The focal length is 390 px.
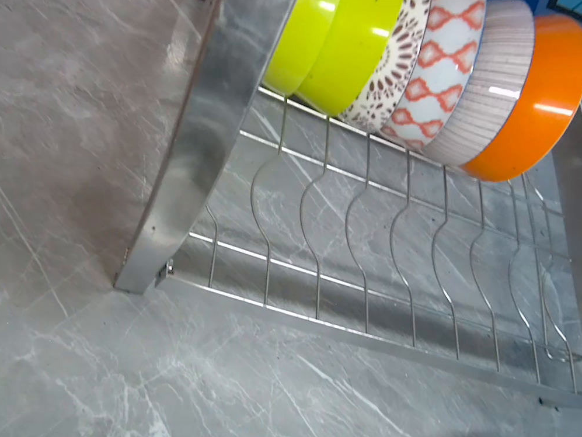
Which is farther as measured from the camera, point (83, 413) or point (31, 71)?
point (31, 71)

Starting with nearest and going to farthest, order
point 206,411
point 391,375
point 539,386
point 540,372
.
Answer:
point 206,411 < point 391,375 < point 539,386 < point 540,372

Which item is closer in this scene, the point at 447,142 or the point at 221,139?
the point at 221,139

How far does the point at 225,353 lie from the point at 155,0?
0.926ft

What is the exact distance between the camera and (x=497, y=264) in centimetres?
43.2

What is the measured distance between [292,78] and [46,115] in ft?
0.57

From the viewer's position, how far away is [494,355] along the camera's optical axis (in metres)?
0.39

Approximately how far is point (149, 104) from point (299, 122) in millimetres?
136

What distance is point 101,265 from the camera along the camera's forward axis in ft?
0.78

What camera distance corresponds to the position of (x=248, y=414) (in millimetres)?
257

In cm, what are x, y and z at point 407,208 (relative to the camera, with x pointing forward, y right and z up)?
(39.3, 9.9, 0.7)

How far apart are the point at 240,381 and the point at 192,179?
17.3 cm

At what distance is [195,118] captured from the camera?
0.392 feet

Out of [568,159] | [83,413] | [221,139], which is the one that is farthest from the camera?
[568,159]

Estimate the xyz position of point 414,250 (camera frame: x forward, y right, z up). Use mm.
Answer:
(384, 103, -29)

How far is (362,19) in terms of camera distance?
0.847 ft

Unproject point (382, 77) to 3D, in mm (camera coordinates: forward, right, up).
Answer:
(279, 54, 84)

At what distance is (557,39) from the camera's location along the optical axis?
12.15 inches

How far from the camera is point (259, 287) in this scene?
29.3cm

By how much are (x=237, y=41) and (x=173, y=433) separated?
21.5 cm

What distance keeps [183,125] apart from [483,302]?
1.189ft

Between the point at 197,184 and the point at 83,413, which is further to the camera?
the point at 83,413

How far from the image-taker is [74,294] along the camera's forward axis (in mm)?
222
